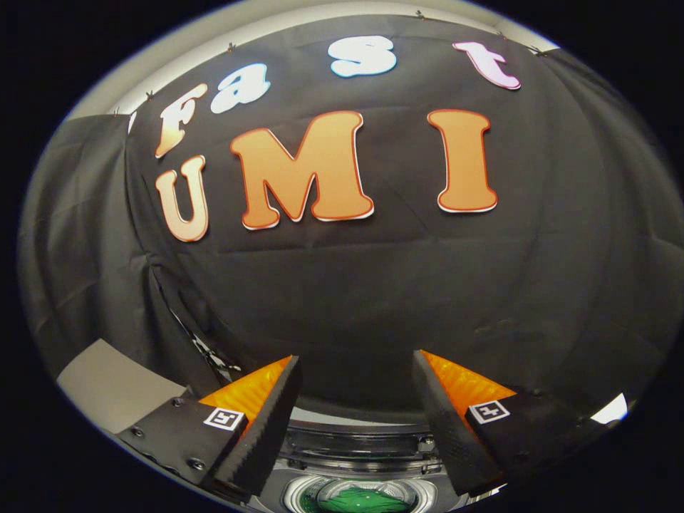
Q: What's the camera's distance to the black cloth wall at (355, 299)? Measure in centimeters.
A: 66 centimeters
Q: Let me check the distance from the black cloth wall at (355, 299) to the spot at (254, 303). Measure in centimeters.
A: 39 centimeters
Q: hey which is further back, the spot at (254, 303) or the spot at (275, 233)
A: the spot at (254, 303)
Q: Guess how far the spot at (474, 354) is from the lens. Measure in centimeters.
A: 64 centimeters
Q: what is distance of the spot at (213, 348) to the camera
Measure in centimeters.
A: 112 centimeters
